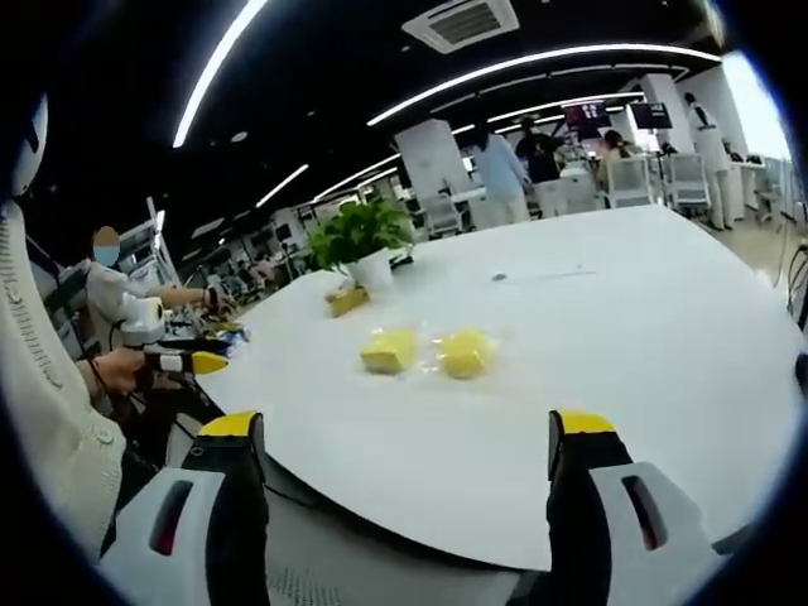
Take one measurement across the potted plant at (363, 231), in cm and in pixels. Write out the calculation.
Actual size: about 27.9 cm
Edges: (346, 269), (380, 197)
Apparent size = sqrt((380 - 346)^2 + (269 - 197)^2) = 80 px
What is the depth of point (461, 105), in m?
4.543
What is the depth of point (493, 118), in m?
4.672
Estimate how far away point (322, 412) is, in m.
0.427
